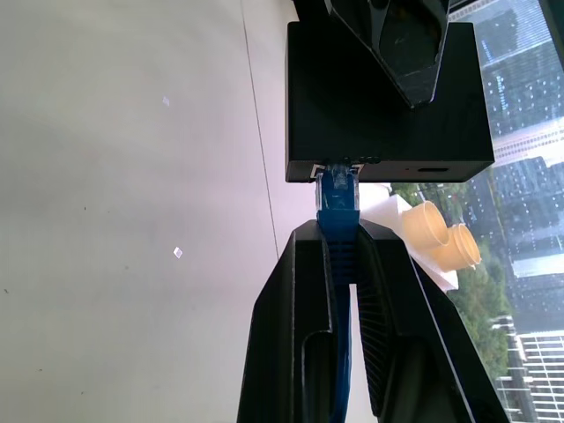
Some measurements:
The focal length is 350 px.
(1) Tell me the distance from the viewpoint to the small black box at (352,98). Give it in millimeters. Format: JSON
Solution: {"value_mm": 94}
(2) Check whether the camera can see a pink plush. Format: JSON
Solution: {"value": false}
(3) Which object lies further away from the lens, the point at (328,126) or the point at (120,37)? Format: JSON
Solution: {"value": "point at (120,37)"}
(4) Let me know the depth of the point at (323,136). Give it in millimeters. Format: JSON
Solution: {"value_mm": 93}
